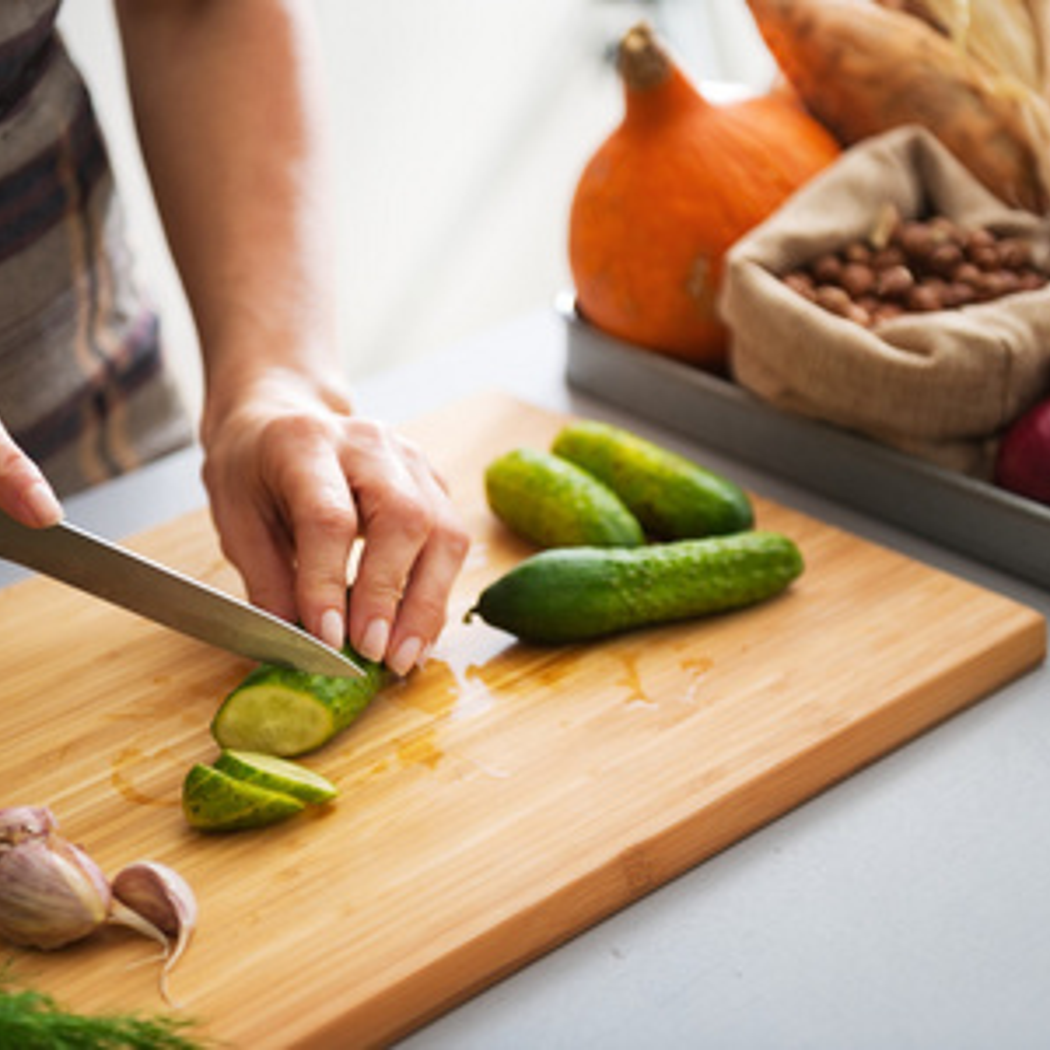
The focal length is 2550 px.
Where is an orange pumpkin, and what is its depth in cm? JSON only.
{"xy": [680, 201], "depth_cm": 112.2}
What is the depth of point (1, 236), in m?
1.076
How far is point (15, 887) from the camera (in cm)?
81.6
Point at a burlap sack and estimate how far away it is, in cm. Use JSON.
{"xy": [908, 351], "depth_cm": 103.0}
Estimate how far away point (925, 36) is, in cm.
114.0
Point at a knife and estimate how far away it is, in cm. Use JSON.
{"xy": [103, 568], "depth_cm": 90.4}
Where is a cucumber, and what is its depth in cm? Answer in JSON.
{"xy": [635, 586], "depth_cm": 95.4}
